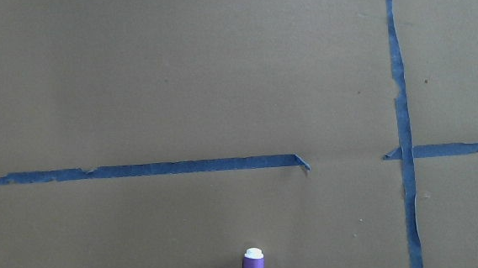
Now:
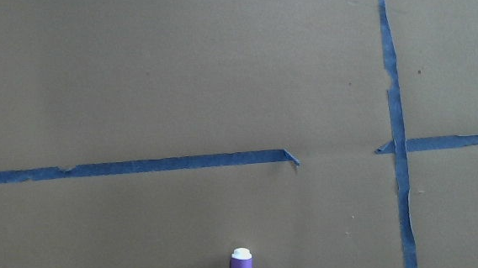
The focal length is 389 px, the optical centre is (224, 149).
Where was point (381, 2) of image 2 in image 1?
[390, 15]
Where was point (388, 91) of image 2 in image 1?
[395, 100]
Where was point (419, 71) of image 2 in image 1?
[426, 81]
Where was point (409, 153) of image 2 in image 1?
[415, 159]
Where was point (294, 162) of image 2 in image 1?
[304, 167]
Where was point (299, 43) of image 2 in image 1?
[310, 53]
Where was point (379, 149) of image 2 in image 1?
[386, 155]
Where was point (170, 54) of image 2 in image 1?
[187, 62]
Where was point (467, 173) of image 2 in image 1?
[472, 179]
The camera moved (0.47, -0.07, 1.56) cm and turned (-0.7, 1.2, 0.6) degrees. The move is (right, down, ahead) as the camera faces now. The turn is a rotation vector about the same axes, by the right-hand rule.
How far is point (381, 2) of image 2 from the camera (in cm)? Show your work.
In image 1: (390, 15)
Lens distortion: small
Without the rotation = (390, 15) rotated by (0.7, -1.2, -0.6) degrees = (380, 9)
Parallax in y = 9 - 2 = 7 px, too small to triangulate
Depth by eye ≈ 31.3 cm
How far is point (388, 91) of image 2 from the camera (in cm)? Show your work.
In image 1: (395, 100)
Lens distortion: small
Without the rotation = (395, 100) rotated by (0.7, -1.2, -0.6) degrees = (385, 94)
Parallax in x = 385 - 388 = -3 px, too small to triangulate
Depth by eye ≈ 30.8 cm
